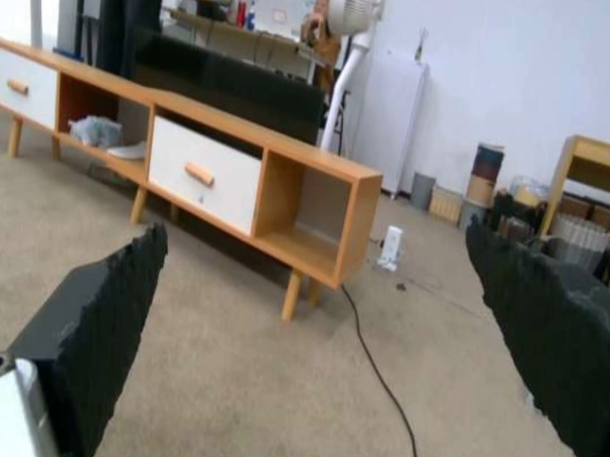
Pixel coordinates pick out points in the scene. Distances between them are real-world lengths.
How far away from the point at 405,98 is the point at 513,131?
104.5 centimetres

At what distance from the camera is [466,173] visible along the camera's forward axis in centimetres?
385.8

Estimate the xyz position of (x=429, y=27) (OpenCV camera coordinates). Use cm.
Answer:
(123.6, -149.6, 375.4)

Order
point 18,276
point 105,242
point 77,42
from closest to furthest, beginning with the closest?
point 18,276 → point 105,242 → point 77,42

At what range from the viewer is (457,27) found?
144.68 inches

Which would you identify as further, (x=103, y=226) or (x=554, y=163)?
(x=554, y=163)

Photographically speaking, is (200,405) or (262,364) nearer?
(200,405)

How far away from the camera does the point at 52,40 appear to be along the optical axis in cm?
322.1

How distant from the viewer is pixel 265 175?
113.1 cm

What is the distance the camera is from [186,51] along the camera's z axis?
64.16 inches

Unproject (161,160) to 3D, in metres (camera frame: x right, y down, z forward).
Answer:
(-0.516, -0.182, 1.304)

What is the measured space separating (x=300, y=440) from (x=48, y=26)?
371.8 cm

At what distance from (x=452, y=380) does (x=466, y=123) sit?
3.084 m

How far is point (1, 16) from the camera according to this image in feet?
11.033

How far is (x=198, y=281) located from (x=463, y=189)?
3.384 m

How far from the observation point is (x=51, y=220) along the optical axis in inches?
48.75

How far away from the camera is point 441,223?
3.348 m

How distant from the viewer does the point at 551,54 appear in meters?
3.446

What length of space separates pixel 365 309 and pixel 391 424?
513 millimetres

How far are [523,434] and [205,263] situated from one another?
3.461 ft

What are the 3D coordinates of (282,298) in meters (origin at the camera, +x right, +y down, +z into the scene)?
(-0.079, 0.184, 1.275)

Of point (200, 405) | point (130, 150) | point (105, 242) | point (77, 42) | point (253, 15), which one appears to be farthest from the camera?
point (77, 42)

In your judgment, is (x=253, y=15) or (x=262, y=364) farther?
(x=253, y=15)
